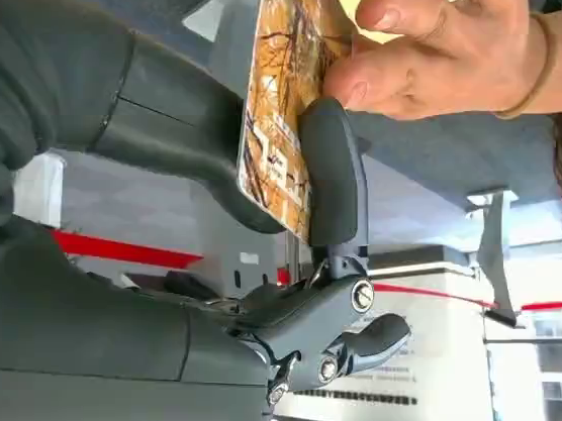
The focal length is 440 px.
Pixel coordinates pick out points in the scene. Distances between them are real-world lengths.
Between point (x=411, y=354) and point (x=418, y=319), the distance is 0.49 meters.
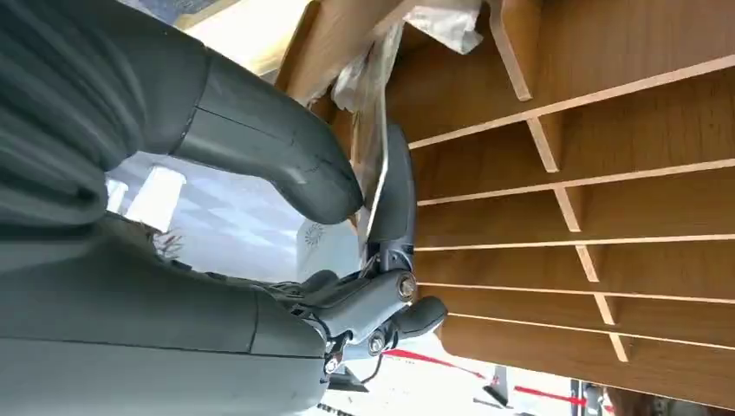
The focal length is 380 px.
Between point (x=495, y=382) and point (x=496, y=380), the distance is 0.03 meters.
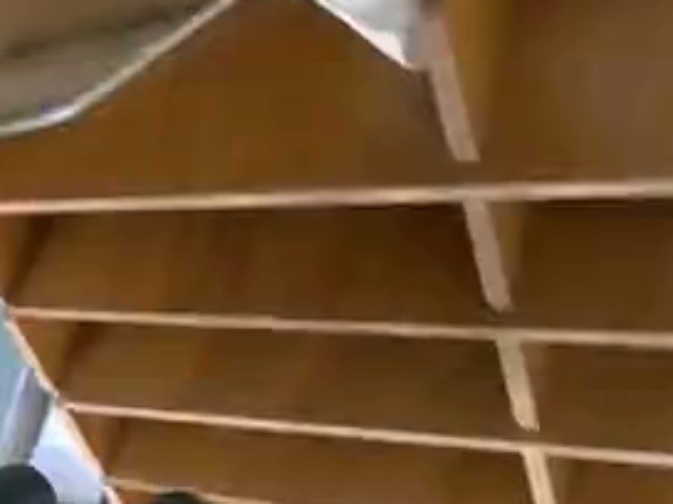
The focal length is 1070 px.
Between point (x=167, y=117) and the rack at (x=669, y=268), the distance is 0.08 meters.
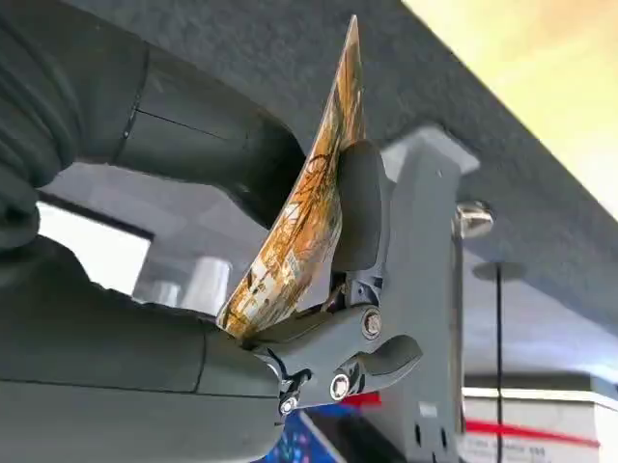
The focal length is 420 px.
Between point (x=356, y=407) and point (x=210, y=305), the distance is 1.76 meters.
